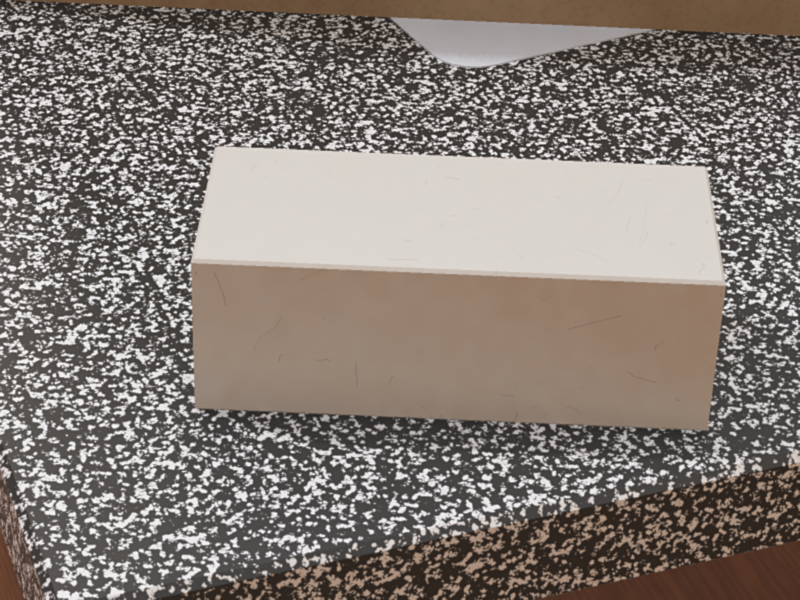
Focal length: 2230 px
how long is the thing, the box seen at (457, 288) approximately 127 mm
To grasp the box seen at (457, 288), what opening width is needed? approximately 70 mm
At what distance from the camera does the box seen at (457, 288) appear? approximately 530 mm
